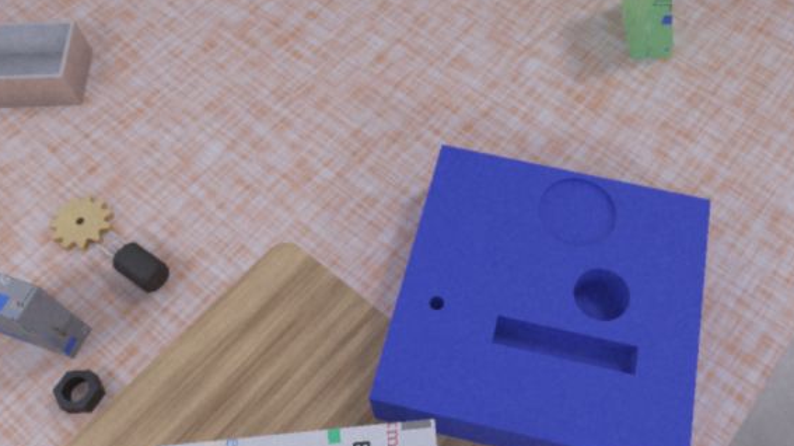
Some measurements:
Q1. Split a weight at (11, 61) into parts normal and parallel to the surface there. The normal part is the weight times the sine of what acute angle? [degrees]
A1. 89 degrees

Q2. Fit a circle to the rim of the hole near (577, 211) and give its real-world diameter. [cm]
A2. 5.5 cm

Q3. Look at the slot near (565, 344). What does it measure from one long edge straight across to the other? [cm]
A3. 1.9 cm

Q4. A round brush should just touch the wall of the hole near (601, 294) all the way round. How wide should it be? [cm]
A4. 3.7 cm

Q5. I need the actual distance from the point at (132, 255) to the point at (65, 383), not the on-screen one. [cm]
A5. 9.4 cm

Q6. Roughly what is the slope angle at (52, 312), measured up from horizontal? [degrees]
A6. 90 degrees

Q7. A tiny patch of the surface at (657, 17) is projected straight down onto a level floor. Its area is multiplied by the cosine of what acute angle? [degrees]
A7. 90 degrees

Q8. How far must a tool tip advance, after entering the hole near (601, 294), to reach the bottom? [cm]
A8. 2.7 cm

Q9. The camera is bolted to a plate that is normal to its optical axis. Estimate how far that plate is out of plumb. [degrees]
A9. 62 degrees

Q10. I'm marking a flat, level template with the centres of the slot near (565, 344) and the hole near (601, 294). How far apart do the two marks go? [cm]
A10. 4.4 cm

